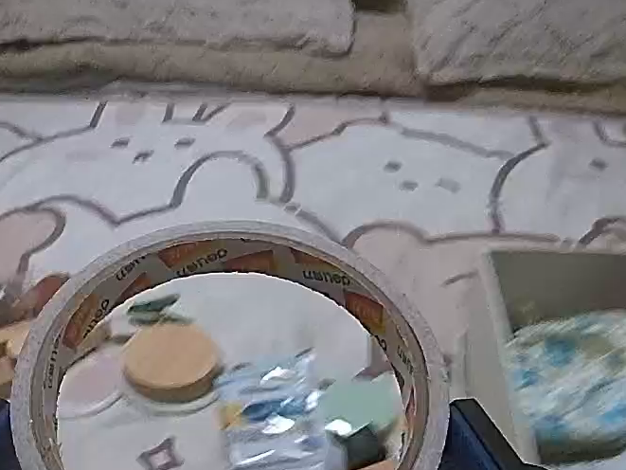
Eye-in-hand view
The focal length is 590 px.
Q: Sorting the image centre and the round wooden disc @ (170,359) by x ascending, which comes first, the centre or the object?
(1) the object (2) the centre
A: 1
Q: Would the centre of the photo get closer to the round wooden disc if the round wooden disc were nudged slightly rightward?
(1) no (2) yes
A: 2
